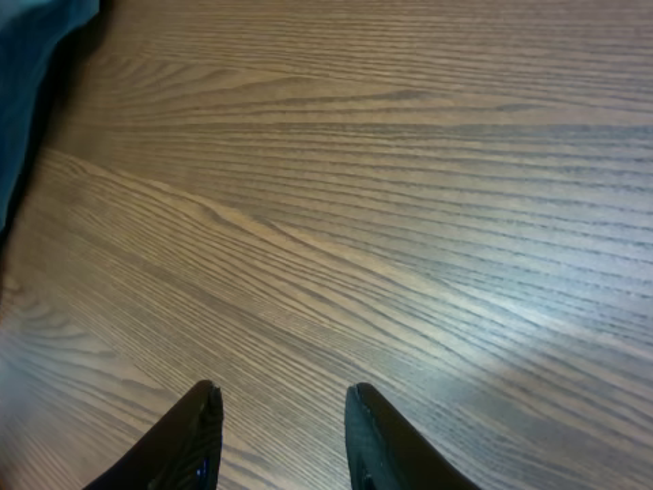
Weighing point [22, 169] against point [361, 345] for camera distance, the nearer is point [361, 345].
Of point [87, 66] and point [504, 176], the one farther from the camera is point [87, 66].
Point [377, 464] has a depth from the camera of 70 mm.
From the lens, point [421, 456] is about 63 mm away.
The estimated depth of point [593, 354] from the camera is 247 mm.
